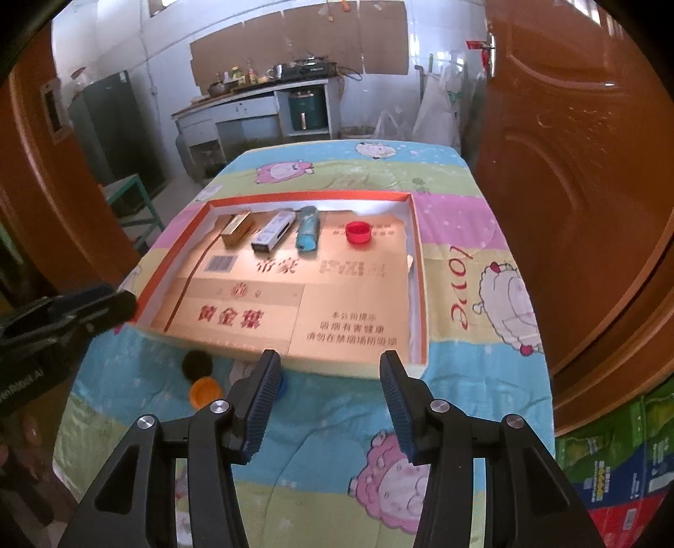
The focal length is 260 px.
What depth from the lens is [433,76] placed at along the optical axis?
1045 millimetres

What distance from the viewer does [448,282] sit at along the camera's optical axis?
0.253m

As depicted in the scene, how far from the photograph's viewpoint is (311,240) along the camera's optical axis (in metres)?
0.286

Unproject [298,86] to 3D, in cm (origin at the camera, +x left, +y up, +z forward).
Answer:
(22.0, 130.5, 130.3)

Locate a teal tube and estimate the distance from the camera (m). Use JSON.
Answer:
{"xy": [306, 230], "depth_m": 0.299}

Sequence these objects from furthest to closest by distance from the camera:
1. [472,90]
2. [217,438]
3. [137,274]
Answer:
[472,90], [137,274], [217,438]

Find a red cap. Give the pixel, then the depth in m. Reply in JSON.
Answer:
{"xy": [359, 233], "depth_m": 0.302}

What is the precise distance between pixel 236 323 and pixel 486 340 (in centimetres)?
23.9

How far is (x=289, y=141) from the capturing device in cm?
158.9

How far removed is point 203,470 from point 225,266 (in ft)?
0.898

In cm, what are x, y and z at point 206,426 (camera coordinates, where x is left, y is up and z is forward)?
(3.8, -4.2, 6.4)

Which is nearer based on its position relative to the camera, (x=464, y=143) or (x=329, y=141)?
(x=329, y=141)

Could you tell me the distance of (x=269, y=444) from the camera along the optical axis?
16.9 cm

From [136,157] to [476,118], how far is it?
2.947 metres

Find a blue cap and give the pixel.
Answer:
(281,386)

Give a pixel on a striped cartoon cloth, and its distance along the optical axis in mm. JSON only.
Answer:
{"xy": [464, 380], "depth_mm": 186}

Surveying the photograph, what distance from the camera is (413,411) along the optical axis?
75mm

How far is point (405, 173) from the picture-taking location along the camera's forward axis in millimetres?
418

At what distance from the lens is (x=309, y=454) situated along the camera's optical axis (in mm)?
163

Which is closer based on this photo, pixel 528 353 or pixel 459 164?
pixel 528 353

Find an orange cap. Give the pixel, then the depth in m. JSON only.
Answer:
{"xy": [205, 392], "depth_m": 0.192}

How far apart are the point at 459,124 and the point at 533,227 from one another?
93.4 cm

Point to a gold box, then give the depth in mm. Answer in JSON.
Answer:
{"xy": [236, 230], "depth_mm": 319}
